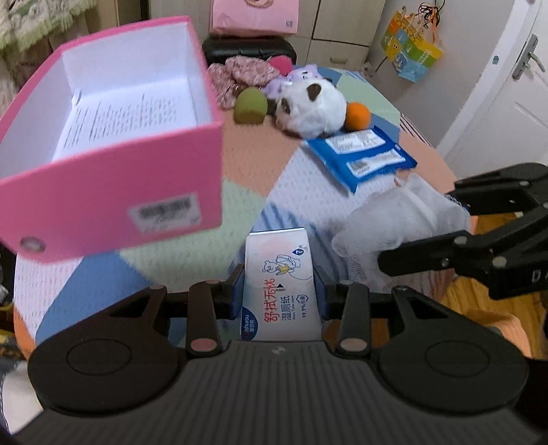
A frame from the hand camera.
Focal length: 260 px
[INFO] measured depth of pixel (190, 303): 3.3 inches
[INFO] Euclidean pixel (109, 47)–pixel (275, 193): 12.7 inches
[INFO] pixel (295, 259) camera distance: 5.9 inches
[INFO] sensor-to-pixel (275, 193) distance: 9.9 inches
